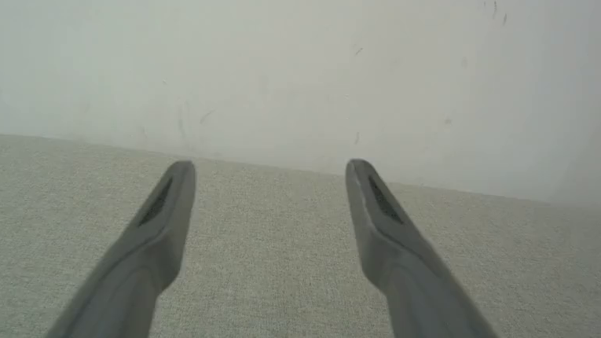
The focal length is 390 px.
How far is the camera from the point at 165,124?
57.7 cm

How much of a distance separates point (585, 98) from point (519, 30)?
0.156 meters

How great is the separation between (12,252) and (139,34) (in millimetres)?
336

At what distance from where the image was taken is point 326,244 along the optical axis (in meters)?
0.313

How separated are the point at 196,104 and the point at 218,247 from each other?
0.316 m

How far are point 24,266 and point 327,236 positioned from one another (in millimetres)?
219

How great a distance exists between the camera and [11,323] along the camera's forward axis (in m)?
0.232

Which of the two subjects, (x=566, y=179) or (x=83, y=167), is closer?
(x=83, y=167)

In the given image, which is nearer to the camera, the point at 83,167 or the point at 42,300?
the point at 42,300

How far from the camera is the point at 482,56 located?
0.527 m

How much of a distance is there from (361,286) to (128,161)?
0.267 m

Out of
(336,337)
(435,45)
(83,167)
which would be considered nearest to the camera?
(336,337)

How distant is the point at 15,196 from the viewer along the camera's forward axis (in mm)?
332

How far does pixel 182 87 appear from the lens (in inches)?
21.52

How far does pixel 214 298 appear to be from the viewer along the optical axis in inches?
10.31

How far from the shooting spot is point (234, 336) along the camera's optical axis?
241 millimetres

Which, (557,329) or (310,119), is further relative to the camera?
(310,119)

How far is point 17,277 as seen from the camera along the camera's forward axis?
0.260 m

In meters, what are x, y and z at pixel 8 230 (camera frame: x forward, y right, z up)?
(0.296, -0.228, -0.049)

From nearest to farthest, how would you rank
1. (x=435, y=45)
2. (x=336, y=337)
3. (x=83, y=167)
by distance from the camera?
(x=336, y=337)
(x=83, y=167)
(x=435, y=45)

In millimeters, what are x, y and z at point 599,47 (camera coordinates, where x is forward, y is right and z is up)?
(523, 416, 167)

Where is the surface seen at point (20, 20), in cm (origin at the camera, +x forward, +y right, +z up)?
(49.2, -39.1, 20.5)

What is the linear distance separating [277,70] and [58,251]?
35.2 centimetres
